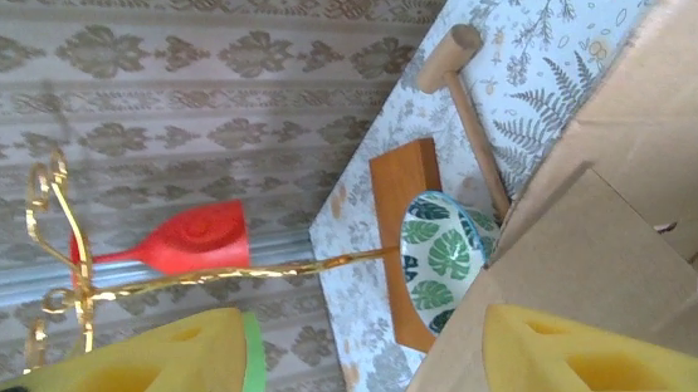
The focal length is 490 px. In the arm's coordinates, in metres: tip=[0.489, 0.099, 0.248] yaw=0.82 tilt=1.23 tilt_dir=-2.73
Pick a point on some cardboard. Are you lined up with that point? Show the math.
Cardboard: pixel (607, 219)
Spot straight below the gripper: (657, 272)
Gap right in the image ≈ -0.017 m
Gap up in the image ≈ 0.010 m
Image right, in the arm's axes = (cos(yaw), sin(yaw)) = (cos(0.82), sin(0.82)) = (0.682, 0.731)
Image up, in the arm's axes = (-sin(yaw), cos(yaw)) = (-0.731, 0.682)
Move = gap right · image right + gap up · image up = -0.017 · (0.682, 0.731) + 0.010 · (-0.731, 0.682) = (-0.019, -0.006) m
New position = tip + move = (0.489, 0.099) + (-0.019, -0.006) = (0.470, 0.093) m
Length of the move = √((-0.019)² + (-0.006)²) = 0.01992 m
Lined up (within 0.02 m)? 0.01992 < 0.02, so yes
